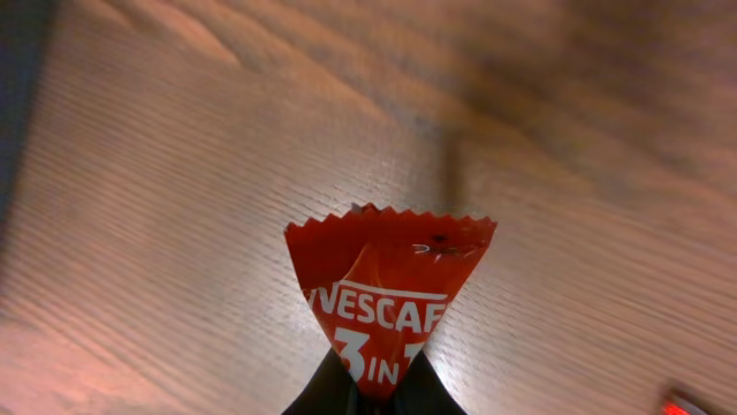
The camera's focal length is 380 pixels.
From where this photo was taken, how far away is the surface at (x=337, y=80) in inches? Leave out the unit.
6.4
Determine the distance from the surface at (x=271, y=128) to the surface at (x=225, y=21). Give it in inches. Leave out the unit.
2.1
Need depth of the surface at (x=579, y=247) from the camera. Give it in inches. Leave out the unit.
6.0
